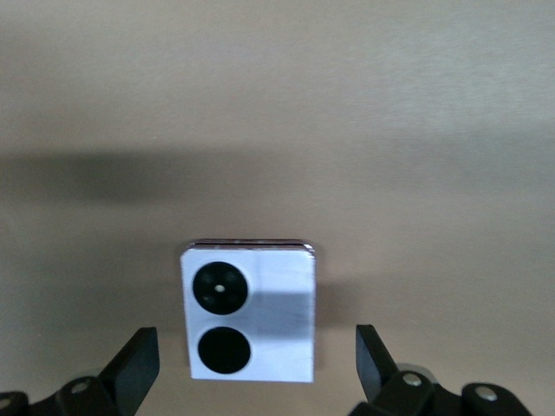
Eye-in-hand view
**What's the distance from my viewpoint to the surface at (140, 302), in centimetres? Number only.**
20.7

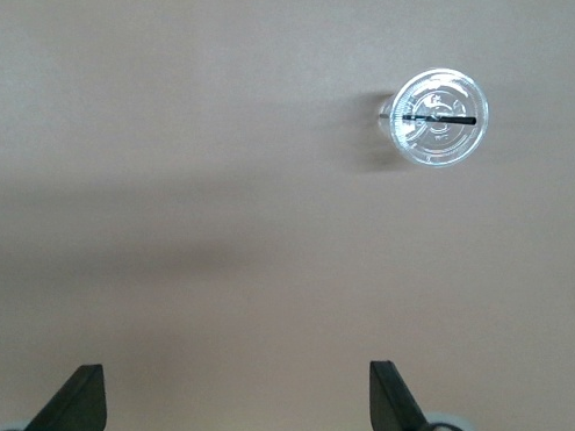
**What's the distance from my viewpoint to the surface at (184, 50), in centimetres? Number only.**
56.3

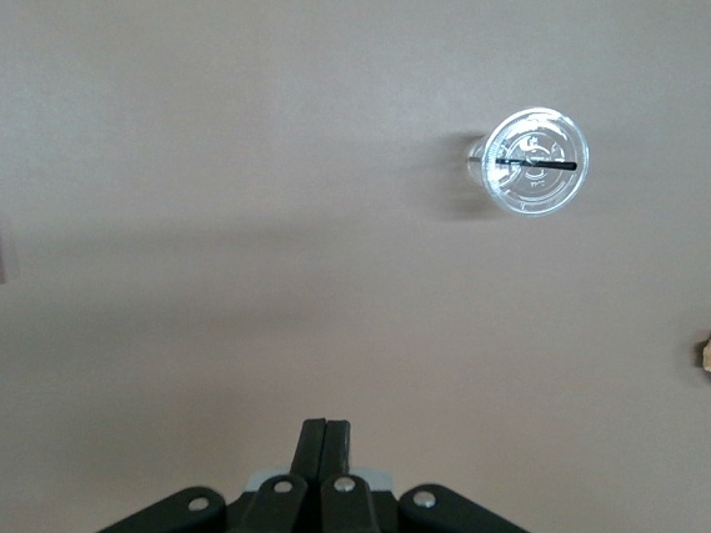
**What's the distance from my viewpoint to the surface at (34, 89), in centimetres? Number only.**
55.4

